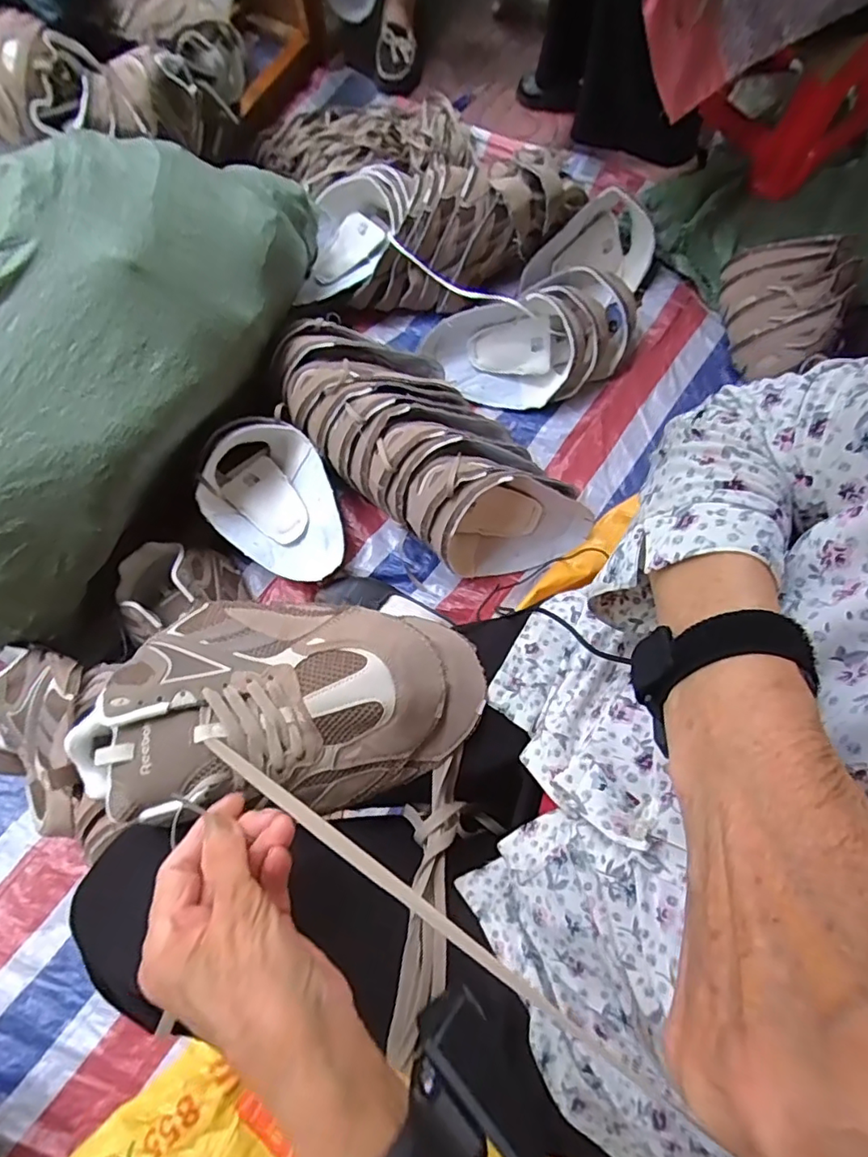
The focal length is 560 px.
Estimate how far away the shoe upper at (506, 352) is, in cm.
89.9
